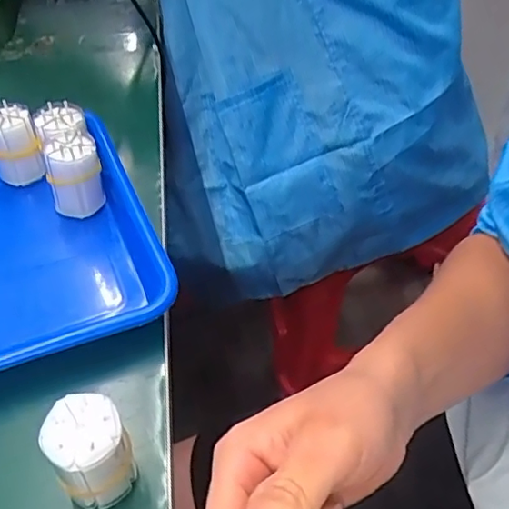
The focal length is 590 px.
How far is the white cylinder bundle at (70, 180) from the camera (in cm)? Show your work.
Opposite edges: (63, 133), (85, 218)
Physical size: about 6.7 cm
Size in pixels = sqrt((85 - 63)^2 + (218 - 133)^2) = 88 px
Depth = focal length * physical size / size in pixels = 590 * 6.7 / 88 = 44.9 cm
